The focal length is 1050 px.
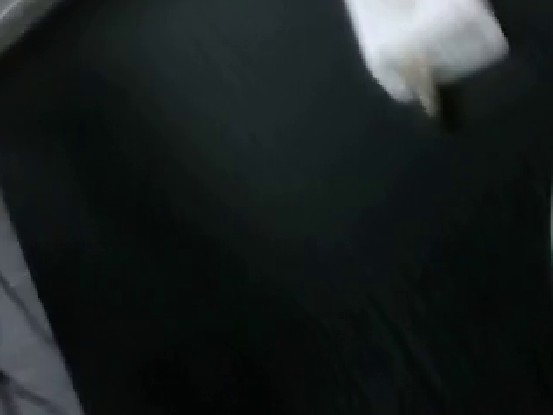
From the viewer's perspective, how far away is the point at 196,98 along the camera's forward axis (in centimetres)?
46.7

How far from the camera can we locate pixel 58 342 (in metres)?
0.463

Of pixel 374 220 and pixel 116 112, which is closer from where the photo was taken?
pixel 374 220

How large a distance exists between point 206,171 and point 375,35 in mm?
101

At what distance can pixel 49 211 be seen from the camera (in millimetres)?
496

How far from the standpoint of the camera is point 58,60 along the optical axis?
21.06 inches

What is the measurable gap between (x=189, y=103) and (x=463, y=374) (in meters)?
0.183

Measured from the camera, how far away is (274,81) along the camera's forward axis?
0.444m

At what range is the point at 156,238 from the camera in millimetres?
450

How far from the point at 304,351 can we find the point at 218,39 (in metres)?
0.157

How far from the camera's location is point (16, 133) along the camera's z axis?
0.532 meters

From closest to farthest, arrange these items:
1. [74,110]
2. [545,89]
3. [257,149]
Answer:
[545,89], [257,149], [74,110]

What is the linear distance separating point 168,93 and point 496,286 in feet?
0.622

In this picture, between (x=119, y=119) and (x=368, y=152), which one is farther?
(x=119, y=119)

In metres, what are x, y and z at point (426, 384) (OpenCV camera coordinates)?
(0.049, 0.058, 0.358)

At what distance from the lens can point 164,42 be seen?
1.615 ft

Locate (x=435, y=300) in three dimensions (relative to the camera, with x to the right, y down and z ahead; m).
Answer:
(0.054, 0.032, 0.366)

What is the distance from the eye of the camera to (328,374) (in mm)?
380

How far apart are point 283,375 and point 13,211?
0.615ft

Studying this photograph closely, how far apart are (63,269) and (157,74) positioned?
0.100 metres

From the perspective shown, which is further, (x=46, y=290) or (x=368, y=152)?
(x=46, y=290)

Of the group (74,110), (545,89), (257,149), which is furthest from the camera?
(74,110)

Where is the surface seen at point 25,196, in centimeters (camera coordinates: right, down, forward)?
(-12.2, -0.5, 51.0)
